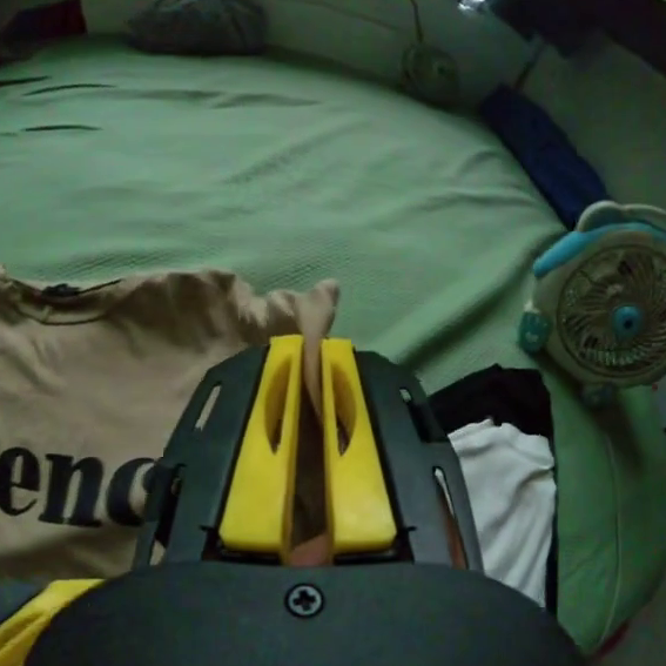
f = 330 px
Question: How much deeper does the point at (606, 449) sit in the image than the point at (48, 290)?
Answer: 15.8 cm

Question: Point to the bed, then give the depth in cm. Answer "not visible" if you can't see it.
Answer: (220, 145), 50.6 cm

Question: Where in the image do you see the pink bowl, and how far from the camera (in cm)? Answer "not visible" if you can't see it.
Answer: not visible

